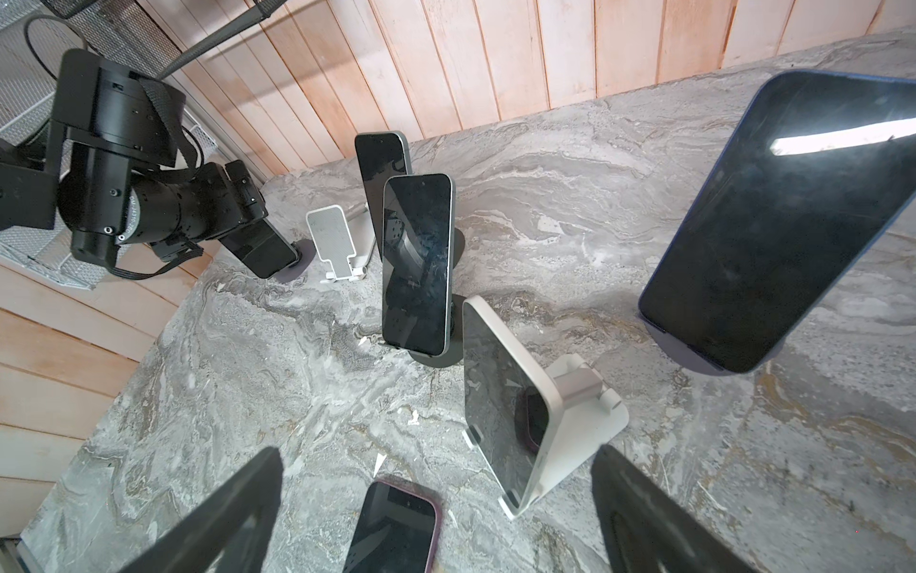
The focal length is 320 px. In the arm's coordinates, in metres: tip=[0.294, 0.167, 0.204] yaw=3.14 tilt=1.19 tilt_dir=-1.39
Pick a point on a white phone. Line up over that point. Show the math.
White phone: at (500, 412)
Spot straight below the gripper: (541, 516)
Gap right in the image ≈ 0.003 m
Gap up in the image ≈ 0.039 m
Image right, in the arm's axes = (cos(yaw), sin(yaw)) = (cos(3.14), sin(3.14)) = (-1.000, 0.002)
Image up, in the arm's axes = (-sin(yaw), cos(yaw)) = (-0.002, -1.000)
Move = gap right × image right + gap up × image up = 0.003 × (-1.000, 0.002) + 0.039 × (-0.002, -1.000) = (-0.003, -0.039) m
New position = tip + move = (0.294, 0.167) + (-0.003, -0.039) = (0.291, 0.128) m
Distance to move = √((-0.003)² + (-0.039)²) = 0.039 m
Lined up to begin with (within 0.02 m)? 0.039 ≥ 0.02, so no
